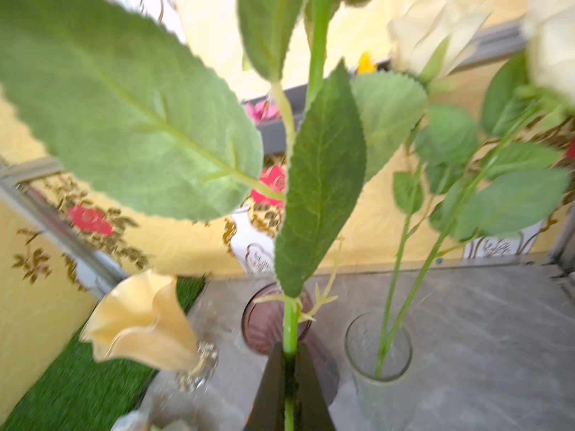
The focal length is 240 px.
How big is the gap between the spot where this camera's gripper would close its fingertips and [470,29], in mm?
250

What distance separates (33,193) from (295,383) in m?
0.877

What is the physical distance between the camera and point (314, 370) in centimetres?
7.7

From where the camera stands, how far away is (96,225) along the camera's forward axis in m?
0.687

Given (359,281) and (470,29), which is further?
(359,281)

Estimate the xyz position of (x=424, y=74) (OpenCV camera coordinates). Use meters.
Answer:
(0.114, -0.110, 0.203)

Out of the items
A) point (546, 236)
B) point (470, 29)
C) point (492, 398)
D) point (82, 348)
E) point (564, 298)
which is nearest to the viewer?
point (470, 29)

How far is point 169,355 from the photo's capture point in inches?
16.53

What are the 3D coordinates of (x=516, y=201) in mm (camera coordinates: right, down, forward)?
(181, -11, 193)

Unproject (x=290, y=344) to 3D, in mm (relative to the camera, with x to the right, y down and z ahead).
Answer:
(1, 43, 86)

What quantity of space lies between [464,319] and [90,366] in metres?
0.825

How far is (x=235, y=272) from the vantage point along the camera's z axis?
69.9cm

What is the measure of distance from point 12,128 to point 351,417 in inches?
34.17

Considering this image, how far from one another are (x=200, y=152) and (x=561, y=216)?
0.673m

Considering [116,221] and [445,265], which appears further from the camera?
[116,221]

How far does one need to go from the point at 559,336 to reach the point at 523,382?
10.3 cm

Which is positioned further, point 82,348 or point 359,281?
point 82,348

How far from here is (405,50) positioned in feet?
0.676

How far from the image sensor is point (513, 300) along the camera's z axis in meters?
0.452

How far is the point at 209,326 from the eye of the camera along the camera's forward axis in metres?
0.581

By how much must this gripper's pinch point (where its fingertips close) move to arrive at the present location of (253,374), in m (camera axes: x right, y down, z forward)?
(-0.067, 0.240, 0.379)

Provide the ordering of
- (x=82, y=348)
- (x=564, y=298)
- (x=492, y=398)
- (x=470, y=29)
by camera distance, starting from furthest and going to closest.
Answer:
(x=82, y=348), (x=564, y=298), (x=492, y=398), (x=470, y=29)

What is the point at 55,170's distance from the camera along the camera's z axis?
22.38 inches

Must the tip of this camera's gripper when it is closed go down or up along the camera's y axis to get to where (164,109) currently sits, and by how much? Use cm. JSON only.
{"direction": "up", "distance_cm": 7.9}

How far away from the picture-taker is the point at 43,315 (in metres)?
0.646

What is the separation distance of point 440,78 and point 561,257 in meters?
0.548

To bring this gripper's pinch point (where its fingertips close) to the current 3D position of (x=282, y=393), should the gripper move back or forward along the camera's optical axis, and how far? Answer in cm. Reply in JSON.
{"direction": "back", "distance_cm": 2.5}
